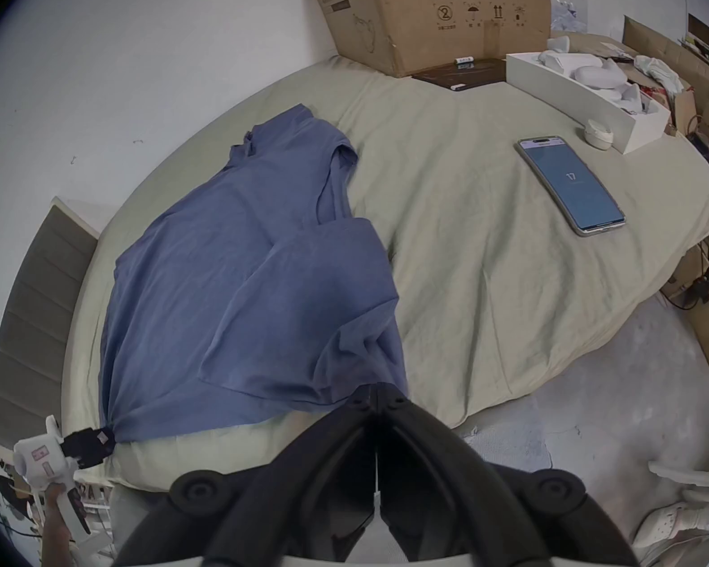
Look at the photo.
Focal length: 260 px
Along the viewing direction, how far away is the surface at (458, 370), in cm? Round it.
Its depth is about 18 cm.
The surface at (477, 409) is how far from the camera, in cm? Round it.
The depth is 16 cm.
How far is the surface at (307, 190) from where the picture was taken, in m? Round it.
Depth: 0.33 m.
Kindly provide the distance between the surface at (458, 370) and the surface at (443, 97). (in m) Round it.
Just about 0.45 m.
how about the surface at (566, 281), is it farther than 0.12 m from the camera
yes
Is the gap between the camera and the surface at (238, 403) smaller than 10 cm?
no
